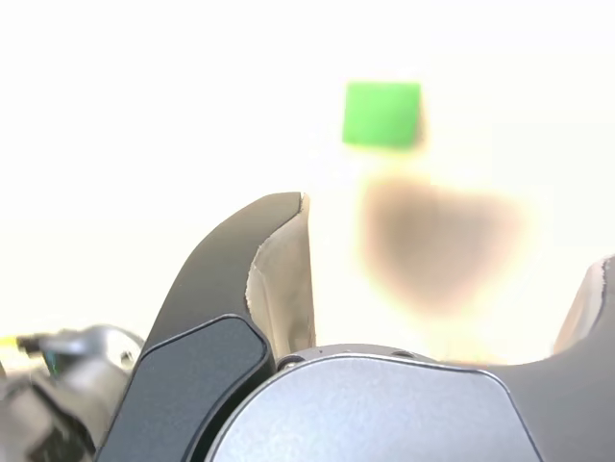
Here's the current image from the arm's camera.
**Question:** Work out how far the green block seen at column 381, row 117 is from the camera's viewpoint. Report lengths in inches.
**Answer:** approximately 8.7 inches

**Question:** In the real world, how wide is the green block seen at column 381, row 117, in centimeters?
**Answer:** approximately 4.2 centimeters

